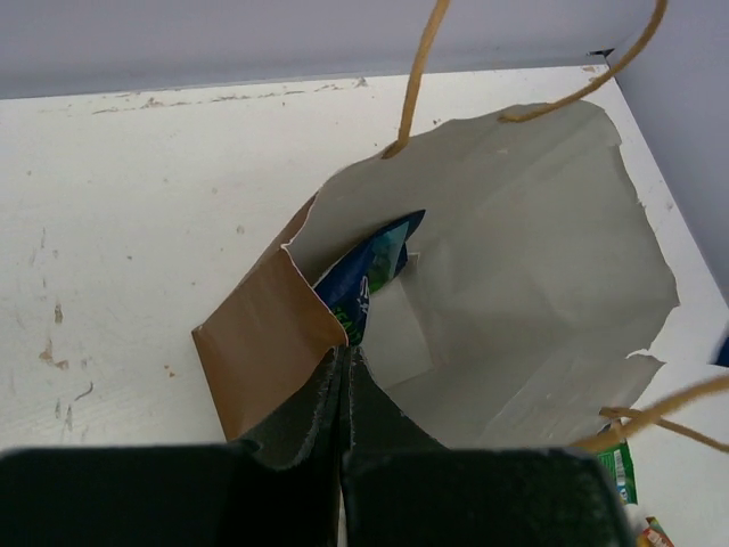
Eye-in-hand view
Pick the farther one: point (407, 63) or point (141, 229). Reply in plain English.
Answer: Point (407, 63) sits farther back.
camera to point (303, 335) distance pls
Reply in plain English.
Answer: Close to 16.3 cm.
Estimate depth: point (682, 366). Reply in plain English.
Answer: Close to 56.9 cm.
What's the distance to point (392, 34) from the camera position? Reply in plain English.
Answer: 50.7 cm, roughly.
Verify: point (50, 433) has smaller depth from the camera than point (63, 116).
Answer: yes
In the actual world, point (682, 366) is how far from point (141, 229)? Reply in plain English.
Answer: Just about 65.2 cm.
